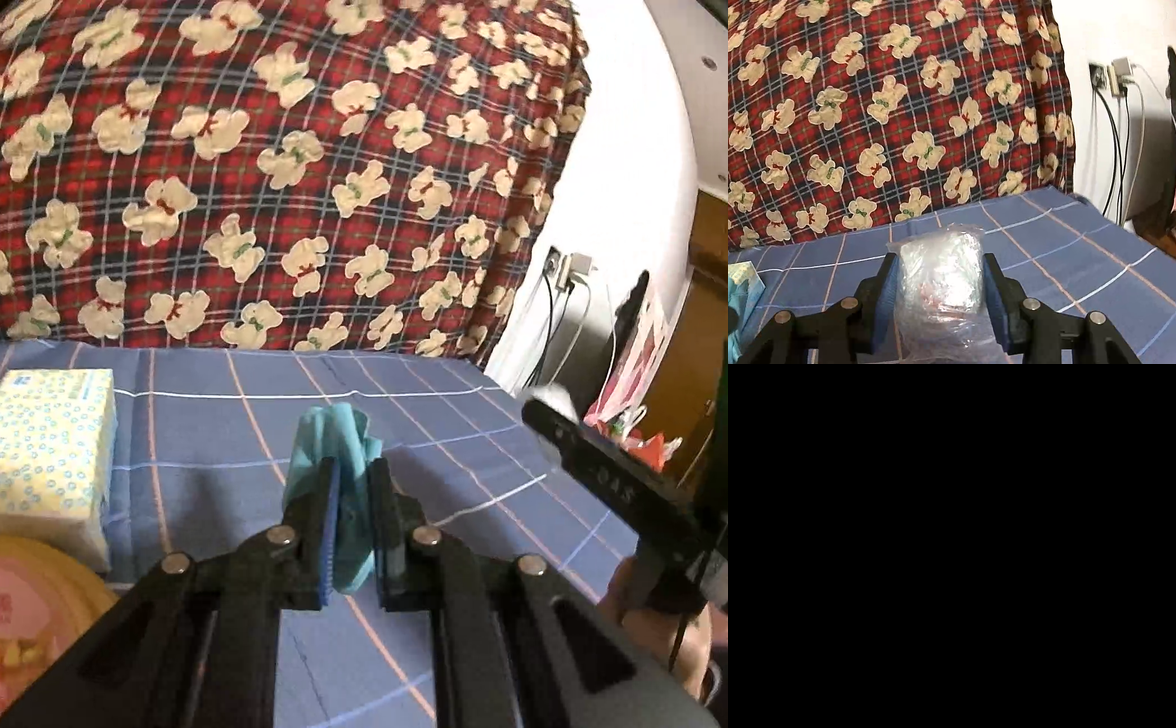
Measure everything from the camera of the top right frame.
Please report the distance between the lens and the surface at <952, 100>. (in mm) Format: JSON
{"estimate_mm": 398}
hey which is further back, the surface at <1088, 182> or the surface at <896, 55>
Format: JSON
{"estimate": "surface at <1088, 182>"}
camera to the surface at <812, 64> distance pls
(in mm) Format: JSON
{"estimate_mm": 307}
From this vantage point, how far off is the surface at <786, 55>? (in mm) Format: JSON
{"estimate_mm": 281}
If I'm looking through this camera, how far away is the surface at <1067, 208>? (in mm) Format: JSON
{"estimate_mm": 384}
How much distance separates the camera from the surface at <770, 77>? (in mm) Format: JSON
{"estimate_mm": 280}
